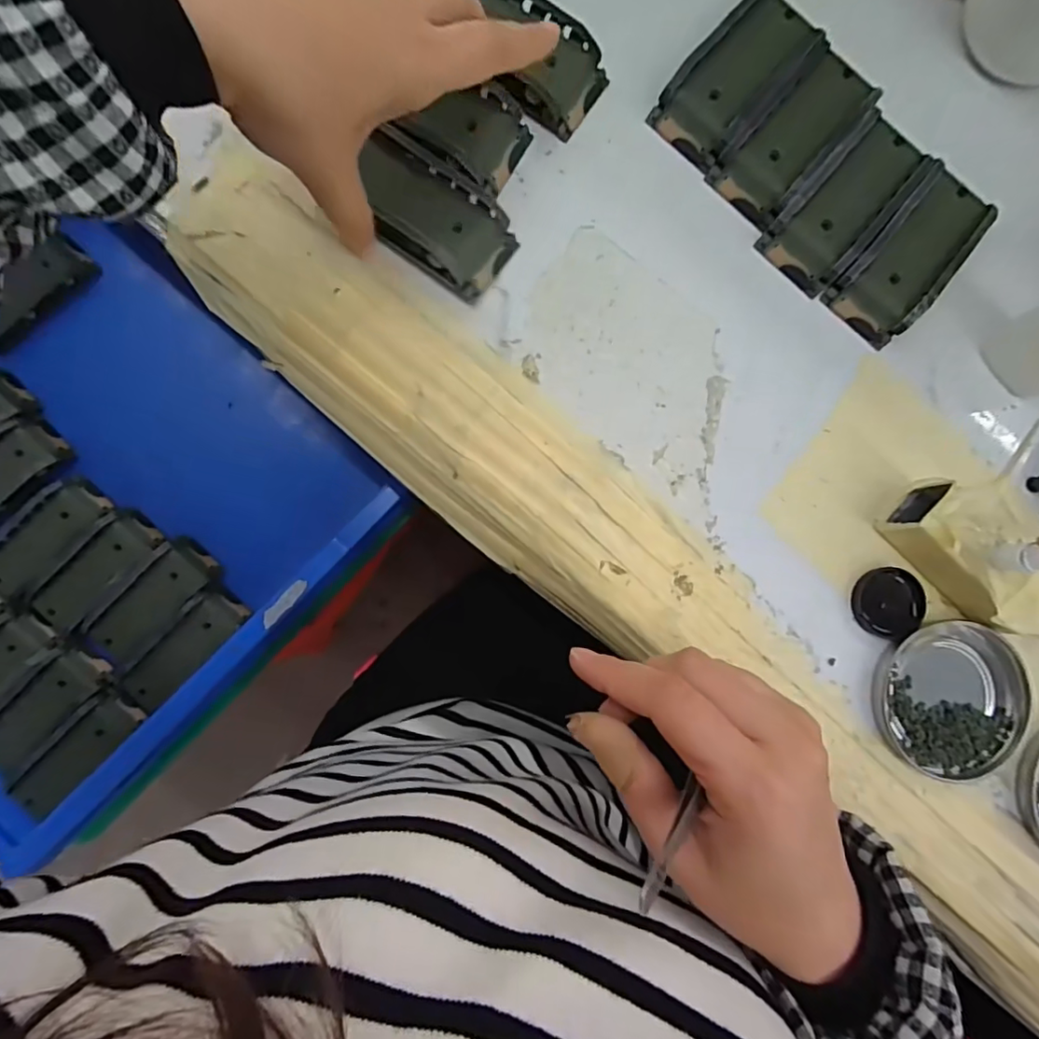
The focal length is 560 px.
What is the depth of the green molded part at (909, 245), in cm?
29.3
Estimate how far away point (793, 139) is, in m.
0.282
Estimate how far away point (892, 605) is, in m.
0.285
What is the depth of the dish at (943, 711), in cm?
28.7
